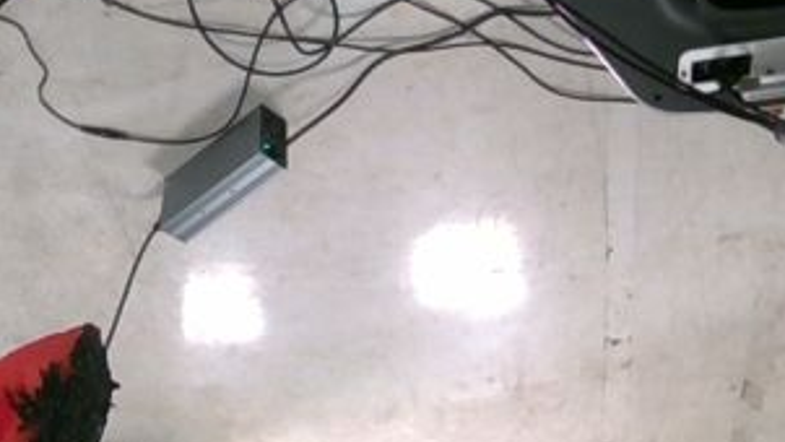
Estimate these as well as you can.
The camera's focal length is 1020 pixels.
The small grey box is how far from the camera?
Estimated at 1.37 m.
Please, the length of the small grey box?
Estimated 0.23 m.
